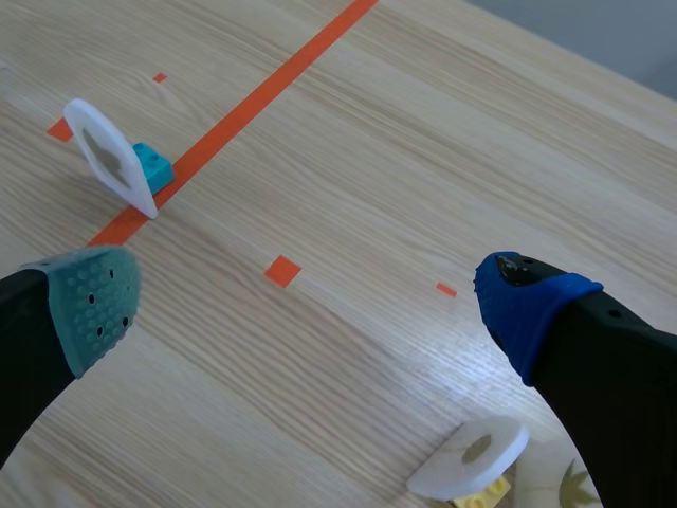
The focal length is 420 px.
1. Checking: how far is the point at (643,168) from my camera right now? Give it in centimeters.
Roughly 38.2cm from the viewpoint.
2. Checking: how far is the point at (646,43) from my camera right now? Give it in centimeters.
Roughly 120.4cm from the viewpoint.
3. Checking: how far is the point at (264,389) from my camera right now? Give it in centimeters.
Roughly 26.4cm from the viewpoint.
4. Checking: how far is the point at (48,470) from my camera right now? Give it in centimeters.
Roughly 23.2cm from the viewpoint.
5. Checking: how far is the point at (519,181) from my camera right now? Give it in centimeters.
Roughly 36.0cm from the viewpoint.
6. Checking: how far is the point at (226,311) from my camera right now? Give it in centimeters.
Roughly 28.2cm from the viewpoint.
